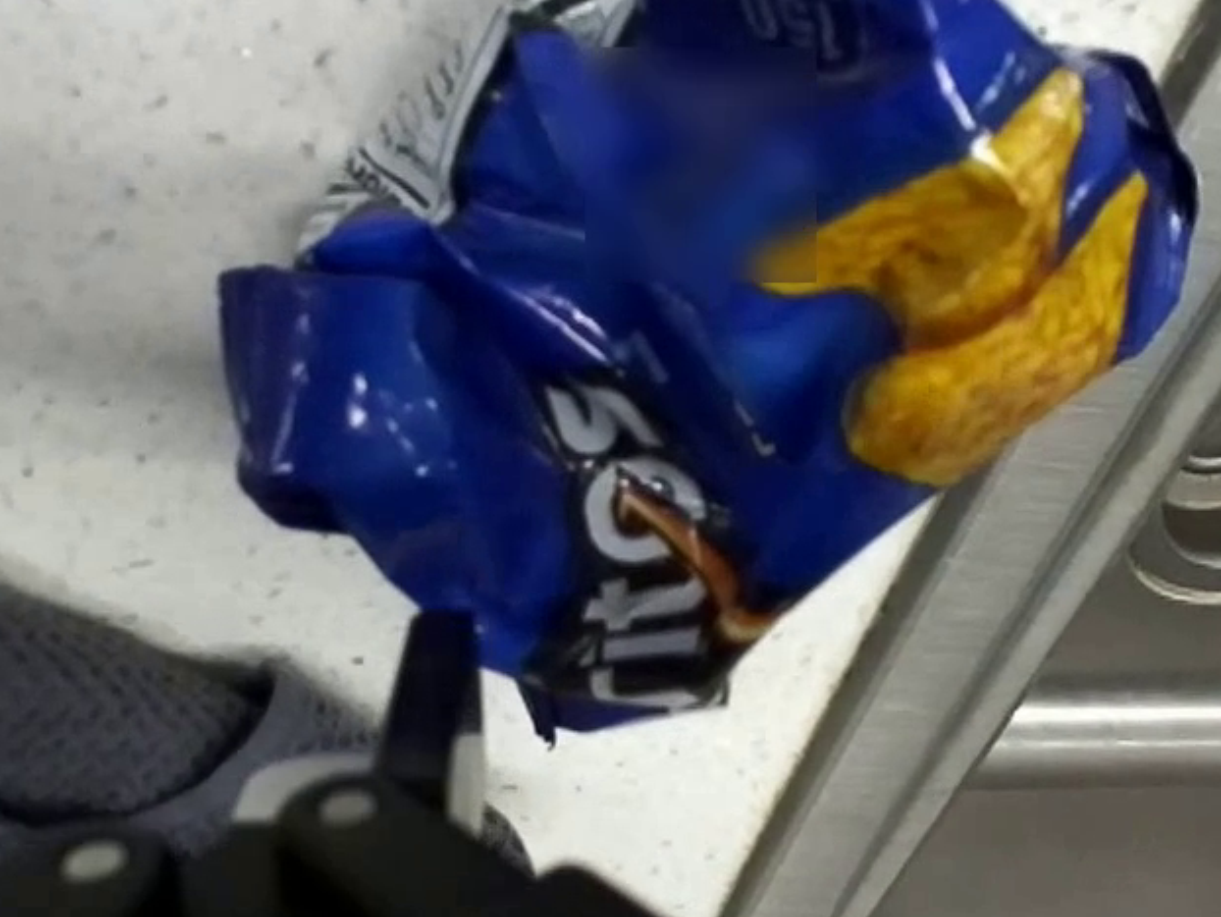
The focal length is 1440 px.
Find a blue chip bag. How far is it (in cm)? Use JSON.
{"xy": [752, 226], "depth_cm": 14.3}
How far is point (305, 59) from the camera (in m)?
0.19
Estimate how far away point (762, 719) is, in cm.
32.6
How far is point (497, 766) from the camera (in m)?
0.32
